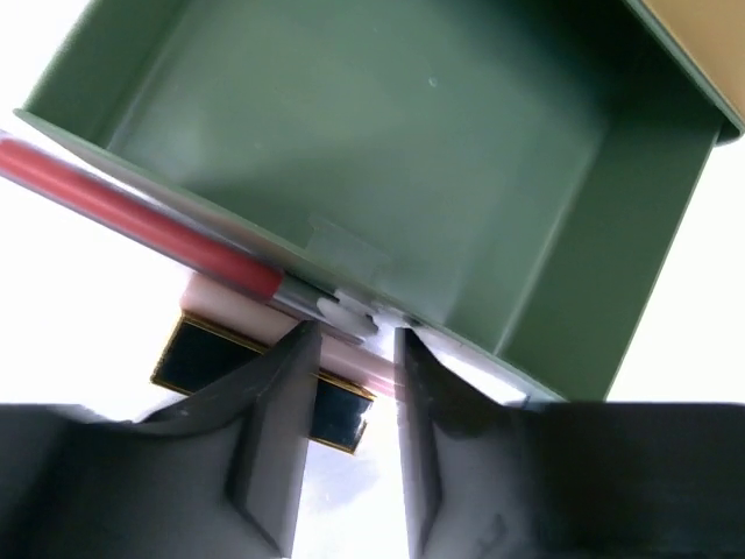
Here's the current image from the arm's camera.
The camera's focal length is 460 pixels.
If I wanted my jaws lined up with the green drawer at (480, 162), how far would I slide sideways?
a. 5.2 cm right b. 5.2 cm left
a
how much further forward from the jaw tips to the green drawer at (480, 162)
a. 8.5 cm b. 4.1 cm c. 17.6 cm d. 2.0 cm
a
